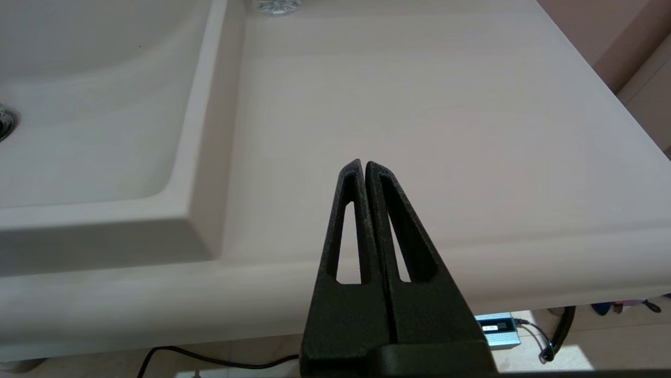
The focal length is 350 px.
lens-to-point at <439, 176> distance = 0.283 m
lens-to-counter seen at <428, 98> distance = 0.336 m
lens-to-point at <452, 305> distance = 0.074 m
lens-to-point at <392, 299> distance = 0.076 m
